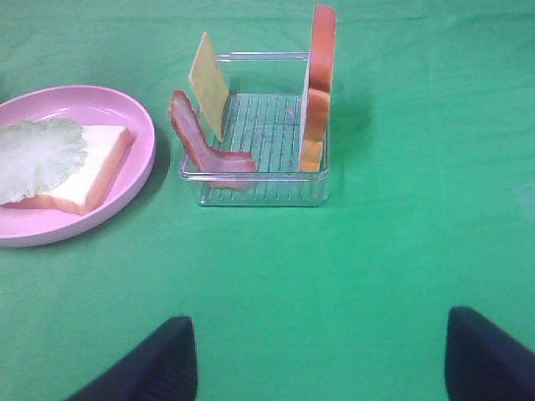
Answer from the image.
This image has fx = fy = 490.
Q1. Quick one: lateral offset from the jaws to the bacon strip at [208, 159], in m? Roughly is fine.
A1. Around 0.09 metres left.

